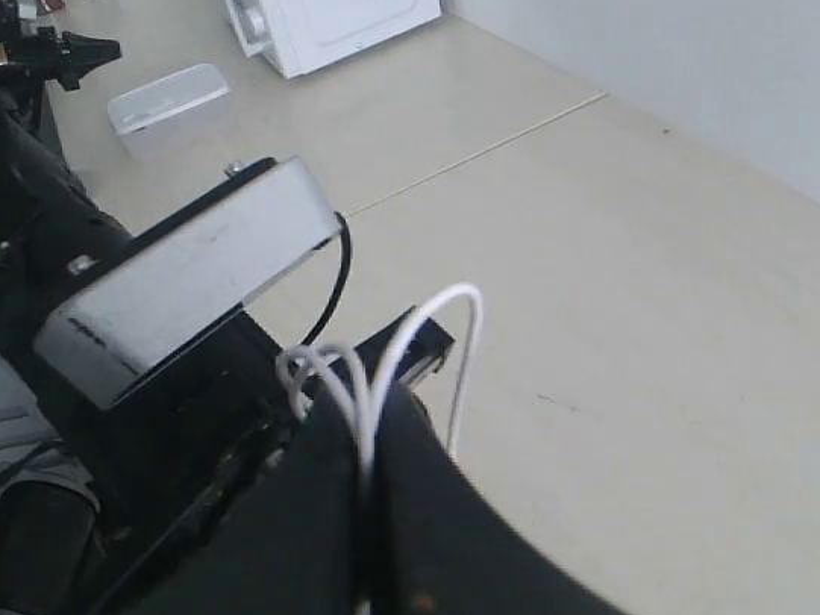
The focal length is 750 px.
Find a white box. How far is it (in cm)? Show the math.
Position in the image: (165, 114)
Edge pixels: (118, 134), (228, 87)
Span in pixels = √((228 − 118)² + (134 − 87)²) = 120 px
Actual span ≈ 18.1 cm
Distance from the camera = focal length × actual span ÷ span in pixels = 750 × 18.1 ÷ 120 = 113.1 cm
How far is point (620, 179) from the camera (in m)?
0.85
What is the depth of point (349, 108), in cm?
112.9
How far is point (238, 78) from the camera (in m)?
1.31
